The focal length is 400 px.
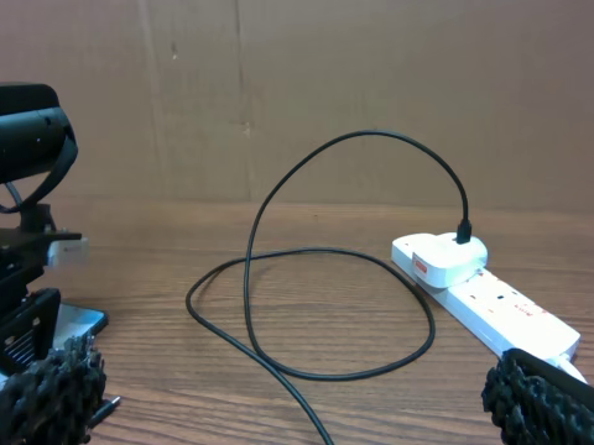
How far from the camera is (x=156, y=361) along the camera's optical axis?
34.5 cm

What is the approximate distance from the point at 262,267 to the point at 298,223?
0.401ft

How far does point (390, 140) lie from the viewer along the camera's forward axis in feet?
1.901

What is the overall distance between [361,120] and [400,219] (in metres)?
0.152

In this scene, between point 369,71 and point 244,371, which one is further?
point 369,71

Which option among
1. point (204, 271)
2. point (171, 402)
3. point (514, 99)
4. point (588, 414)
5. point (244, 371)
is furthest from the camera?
point (514, 99)

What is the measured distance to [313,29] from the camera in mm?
531

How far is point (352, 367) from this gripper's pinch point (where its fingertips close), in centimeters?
25.4

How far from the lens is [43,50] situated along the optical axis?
0.597 metres

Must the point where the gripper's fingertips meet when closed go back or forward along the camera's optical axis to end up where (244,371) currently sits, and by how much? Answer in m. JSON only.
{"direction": "forward", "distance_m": 0.237}

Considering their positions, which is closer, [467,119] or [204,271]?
[204,271]

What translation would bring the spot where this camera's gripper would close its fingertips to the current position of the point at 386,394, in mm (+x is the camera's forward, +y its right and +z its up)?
(209, 67, -97)

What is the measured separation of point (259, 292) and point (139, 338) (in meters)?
0.124

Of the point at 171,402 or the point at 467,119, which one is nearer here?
the point at 171,402

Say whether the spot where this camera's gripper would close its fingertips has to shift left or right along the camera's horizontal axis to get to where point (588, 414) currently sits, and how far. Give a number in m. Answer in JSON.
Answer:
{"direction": "right", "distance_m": 0.047}

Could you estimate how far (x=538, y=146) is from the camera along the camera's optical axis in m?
0.551

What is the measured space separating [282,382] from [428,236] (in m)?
0.229

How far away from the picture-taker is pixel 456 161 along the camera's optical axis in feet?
1.895

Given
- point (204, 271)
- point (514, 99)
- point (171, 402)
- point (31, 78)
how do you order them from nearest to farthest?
point (171, 402)
point (204, 271)
point (514, 99)
point (31, 78)

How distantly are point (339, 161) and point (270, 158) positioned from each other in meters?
0.106

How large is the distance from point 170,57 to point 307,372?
0.476m

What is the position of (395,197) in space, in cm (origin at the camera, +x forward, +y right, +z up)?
(61.5, 15.2, 3.9)

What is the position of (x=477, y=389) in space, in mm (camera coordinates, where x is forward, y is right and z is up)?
(304, 138, -129)

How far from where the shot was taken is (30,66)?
0.610 metres

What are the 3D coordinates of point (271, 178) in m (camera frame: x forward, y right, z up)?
(0.631, -0.039, 0.069)

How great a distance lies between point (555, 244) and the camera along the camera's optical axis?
1.625 feet

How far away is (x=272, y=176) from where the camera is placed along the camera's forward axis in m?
0.629
